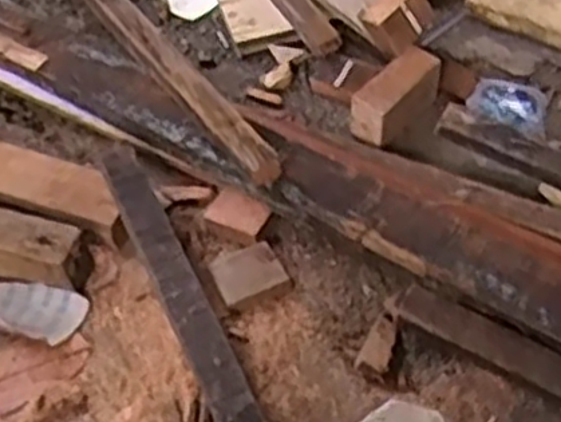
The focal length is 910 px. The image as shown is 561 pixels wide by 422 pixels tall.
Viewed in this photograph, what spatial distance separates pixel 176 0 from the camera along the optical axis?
3.472ft

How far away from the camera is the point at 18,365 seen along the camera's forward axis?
0.792 m

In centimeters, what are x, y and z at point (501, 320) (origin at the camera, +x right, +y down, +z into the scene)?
(18.4, 9.2, 74.8)

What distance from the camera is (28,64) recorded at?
0.923 meters

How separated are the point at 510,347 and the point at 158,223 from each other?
0.321 m

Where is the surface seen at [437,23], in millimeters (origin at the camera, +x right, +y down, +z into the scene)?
(175, -210, 1001)

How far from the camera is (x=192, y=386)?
2.515 feet

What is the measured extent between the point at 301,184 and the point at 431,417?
0.231 meters

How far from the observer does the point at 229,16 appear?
1015 mm

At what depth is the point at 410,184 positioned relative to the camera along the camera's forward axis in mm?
835

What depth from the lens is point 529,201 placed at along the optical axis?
833 mm

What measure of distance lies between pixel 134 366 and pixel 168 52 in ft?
0.985

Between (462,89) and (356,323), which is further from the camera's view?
(462,89)

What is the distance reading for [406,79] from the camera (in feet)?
2.932

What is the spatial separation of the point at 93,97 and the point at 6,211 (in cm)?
14.4

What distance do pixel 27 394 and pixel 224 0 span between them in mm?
493

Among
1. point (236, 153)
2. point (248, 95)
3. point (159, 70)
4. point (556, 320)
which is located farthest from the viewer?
point (248, 95)

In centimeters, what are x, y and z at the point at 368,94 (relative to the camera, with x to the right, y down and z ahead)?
(8.6, -11.3, 87.1)

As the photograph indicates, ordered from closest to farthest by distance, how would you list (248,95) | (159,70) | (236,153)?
(236,153) → (159,70) → (248,95)

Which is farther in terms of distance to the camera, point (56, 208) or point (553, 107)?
point (553, 107)

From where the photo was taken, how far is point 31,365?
0.792 metres

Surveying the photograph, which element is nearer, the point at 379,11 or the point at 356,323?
the point at 356,323

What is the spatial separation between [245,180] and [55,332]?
0.211 metres
